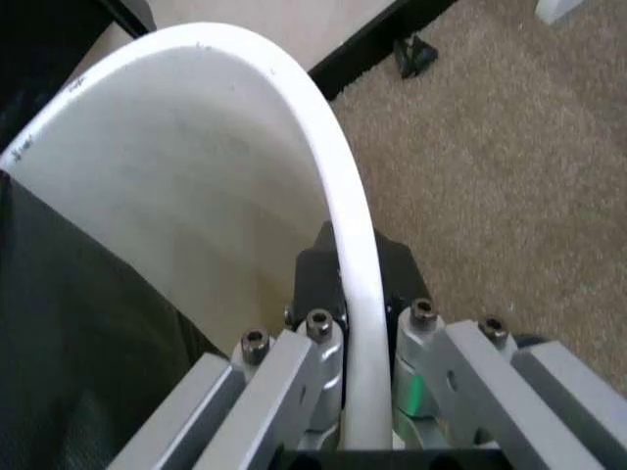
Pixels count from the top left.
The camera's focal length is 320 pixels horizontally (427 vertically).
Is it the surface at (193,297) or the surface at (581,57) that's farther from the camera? The surface at (581,57).
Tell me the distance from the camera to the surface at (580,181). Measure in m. 0.316 meters.
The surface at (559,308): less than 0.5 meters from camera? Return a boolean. True
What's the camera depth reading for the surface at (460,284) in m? 0.325 meters.
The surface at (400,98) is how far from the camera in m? 0.433 meters.
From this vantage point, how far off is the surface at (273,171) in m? 0.184 meters.
